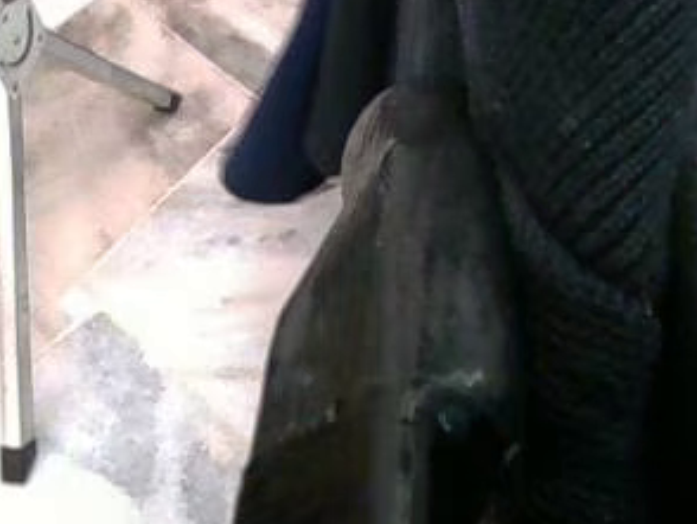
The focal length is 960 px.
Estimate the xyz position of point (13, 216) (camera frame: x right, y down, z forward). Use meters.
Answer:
(-0.280, -0.040, 0.815)

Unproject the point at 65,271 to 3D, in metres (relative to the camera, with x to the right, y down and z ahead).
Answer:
(-0.292, 0.007, 1.013)

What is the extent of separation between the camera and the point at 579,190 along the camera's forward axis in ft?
0.200

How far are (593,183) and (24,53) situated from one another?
0.816 meters

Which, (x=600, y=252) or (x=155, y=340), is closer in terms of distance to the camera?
(x=600, y=252)

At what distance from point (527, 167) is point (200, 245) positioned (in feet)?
3.207

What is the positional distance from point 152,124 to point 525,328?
3.669 feet

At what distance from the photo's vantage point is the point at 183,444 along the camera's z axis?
893mm

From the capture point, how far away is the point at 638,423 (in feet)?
0.209

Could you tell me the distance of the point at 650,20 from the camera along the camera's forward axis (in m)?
0.058

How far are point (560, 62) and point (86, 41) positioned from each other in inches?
49.45

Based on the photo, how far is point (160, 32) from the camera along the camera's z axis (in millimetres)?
1241

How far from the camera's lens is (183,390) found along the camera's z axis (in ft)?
3.034

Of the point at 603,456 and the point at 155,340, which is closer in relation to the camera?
the point at 603,456

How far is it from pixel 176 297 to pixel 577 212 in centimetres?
94.6

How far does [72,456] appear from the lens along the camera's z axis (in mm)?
892

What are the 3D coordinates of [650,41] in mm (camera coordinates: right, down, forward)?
(19, -14, 58)

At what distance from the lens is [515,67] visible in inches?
2.43

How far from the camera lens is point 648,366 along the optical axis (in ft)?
0.201
